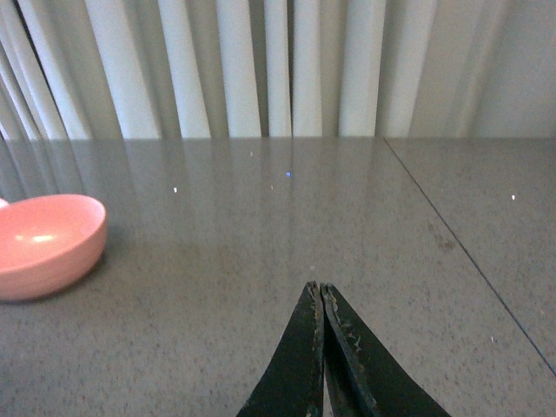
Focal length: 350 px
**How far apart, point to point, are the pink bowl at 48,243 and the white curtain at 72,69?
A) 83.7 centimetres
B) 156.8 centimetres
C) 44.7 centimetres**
C

